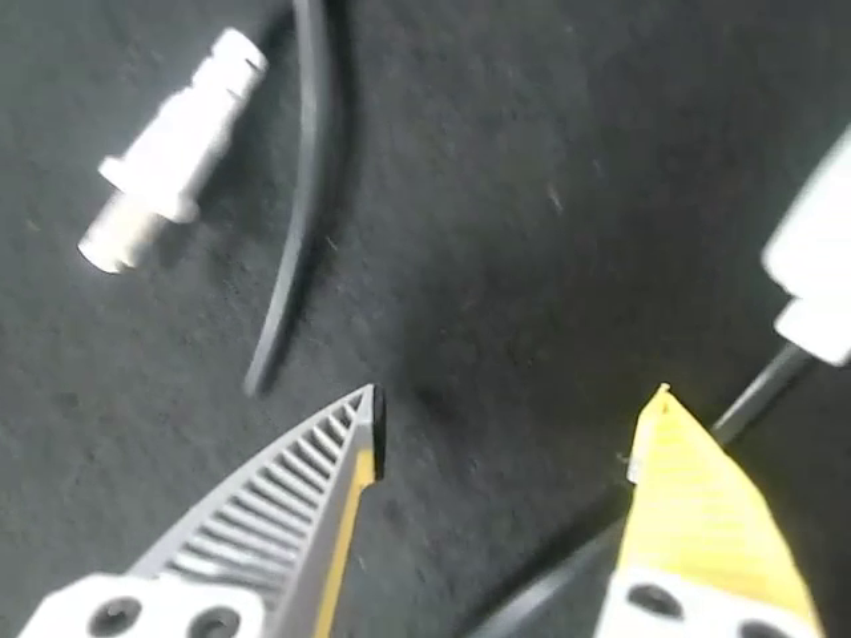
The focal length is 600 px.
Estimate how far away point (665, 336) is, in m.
0.119
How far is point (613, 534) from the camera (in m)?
0.126
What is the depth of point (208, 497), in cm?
9.2
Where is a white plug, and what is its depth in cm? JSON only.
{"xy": [807, 253], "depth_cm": 10.9}
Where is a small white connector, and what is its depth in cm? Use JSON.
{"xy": [161, 173], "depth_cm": 11.9}
